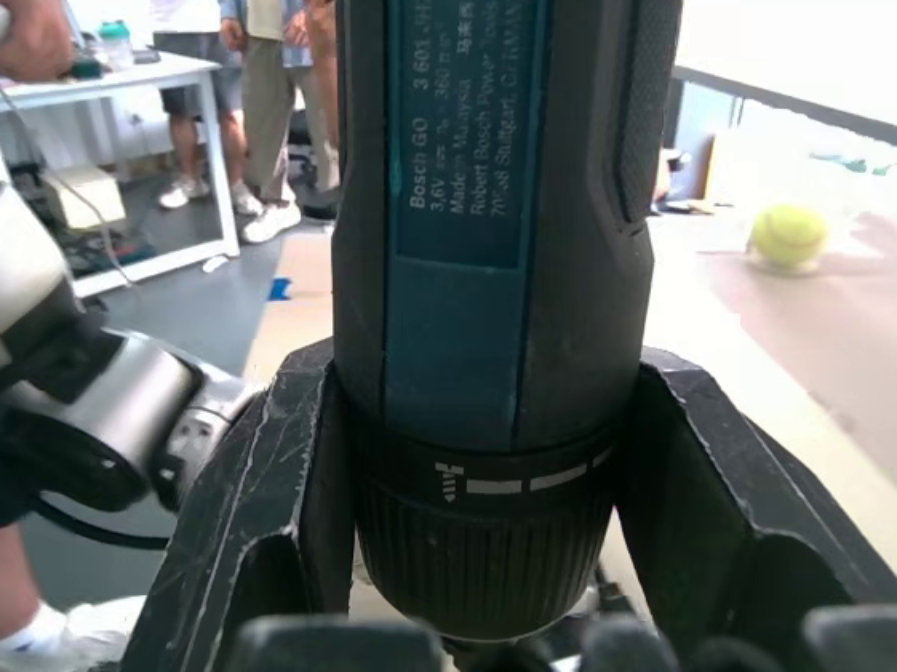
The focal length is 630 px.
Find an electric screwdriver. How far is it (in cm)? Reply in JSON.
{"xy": [509, 31], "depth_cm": 5.8}
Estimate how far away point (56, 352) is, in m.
0.26
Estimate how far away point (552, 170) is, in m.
0.06
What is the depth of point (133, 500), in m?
0.26
